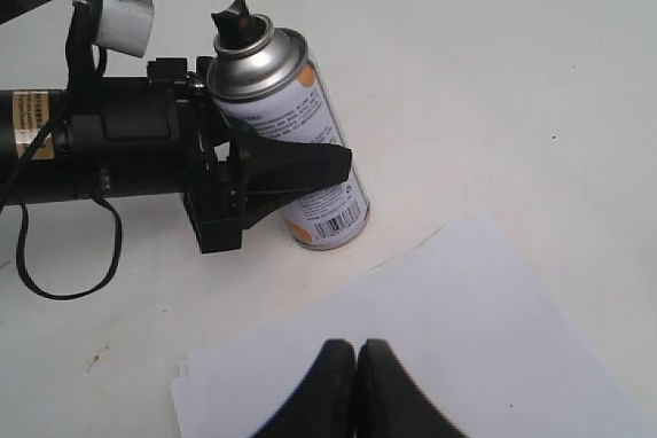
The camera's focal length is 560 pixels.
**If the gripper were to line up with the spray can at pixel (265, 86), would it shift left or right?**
left

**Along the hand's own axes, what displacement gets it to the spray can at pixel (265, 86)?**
Left by 3.9 cm, up by 5.3 cm and forward by 18.0 cm.

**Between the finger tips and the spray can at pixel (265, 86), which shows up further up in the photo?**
The spray can at pixel (265, 86).

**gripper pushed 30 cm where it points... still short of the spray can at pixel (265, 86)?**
No.

